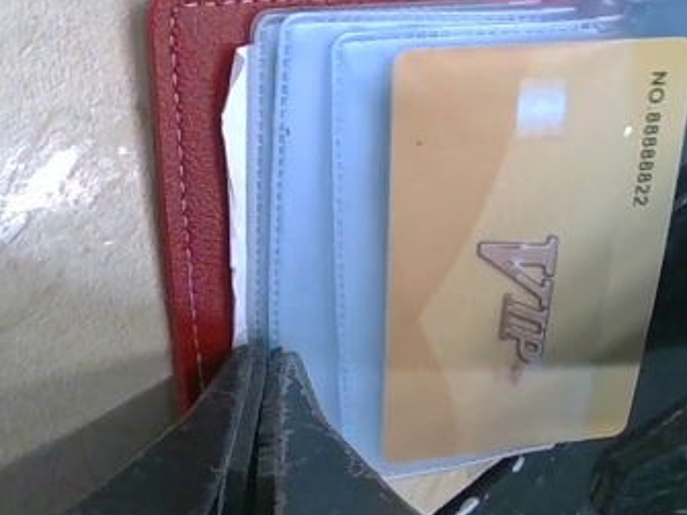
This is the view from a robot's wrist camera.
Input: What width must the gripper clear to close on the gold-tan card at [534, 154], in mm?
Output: 52 millimetres
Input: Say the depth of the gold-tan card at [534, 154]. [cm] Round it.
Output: 14 centimetres
